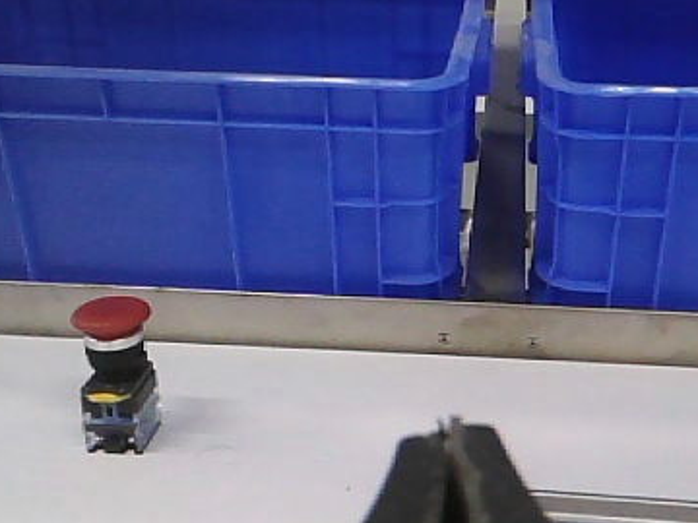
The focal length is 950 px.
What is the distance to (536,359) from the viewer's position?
59.6 centimetres

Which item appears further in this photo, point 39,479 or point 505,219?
point 505,219

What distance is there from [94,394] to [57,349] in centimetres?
14.4

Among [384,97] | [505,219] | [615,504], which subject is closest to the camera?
[615,504]

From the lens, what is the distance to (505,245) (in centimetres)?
65.0

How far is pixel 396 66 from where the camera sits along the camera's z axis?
847mm

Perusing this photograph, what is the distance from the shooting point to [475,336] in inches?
23.58

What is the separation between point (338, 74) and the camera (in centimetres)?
85.9

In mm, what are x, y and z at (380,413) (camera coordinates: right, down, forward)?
(18, 86, 540)

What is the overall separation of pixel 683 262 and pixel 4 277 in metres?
0.439

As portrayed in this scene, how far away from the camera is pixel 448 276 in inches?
23.91

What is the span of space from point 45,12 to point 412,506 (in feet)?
2.854

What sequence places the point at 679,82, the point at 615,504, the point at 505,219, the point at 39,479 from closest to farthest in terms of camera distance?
the point at 615,504 < the point at 39,479 < the point at 505,219 < the point at 679,82

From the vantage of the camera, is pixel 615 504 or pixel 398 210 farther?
pixel 398 210

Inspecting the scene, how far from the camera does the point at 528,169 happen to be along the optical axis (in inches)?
29.80

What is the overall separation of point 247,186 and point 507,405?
20.5 centimetres

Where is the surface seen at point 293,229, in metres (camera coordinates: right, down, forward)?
(-0.034, -0.020, 0.601)

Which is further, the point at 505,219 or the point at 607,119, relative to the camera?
the point at 505,219

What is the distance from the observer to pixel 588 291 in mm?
583

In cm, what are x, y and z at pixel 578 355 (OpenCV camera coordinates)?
(14.4, 5.9, 59.2)

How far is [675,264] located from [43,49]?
60.5 centimetres

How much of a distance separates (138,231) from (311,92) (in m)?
0.155

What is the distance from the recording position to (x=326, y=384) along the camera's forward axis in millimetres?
573
